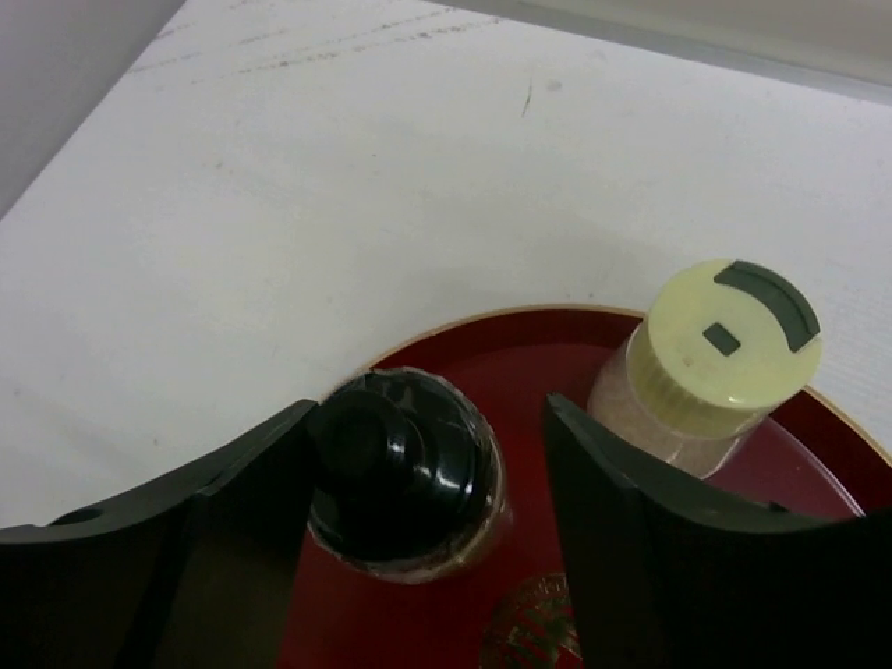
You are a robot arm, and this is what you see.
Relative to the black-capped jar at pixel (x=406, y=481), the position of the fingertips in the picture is higher.
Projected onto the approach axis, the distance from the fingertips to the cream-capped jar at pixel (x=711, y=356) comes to 1.3 centimeters.
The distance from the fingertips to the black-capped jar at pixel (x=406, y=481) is 2.0 centimeters.
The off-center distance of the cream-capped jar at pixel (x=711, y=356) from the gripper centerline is 7.9 centimeters to the right.
